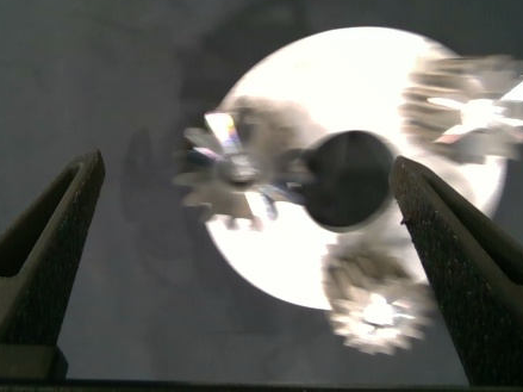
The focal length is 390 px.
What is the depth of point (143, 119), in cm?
18.0
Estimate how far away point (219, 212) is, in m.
0.147
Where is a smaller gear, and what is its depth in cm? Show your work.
Pixel: (475, 100)
Edges: (474, 58), (479, 163)
Apparent size = √((479 − 474)² + (163 − 58)²) = 105 px
True size ≈ 4.2 cm
Distance from the camera = focal length × true size ÷ apparent size = 390 × 4.2 ÷ 105 = 15.6 cm
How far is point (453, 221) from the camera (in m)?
0.096
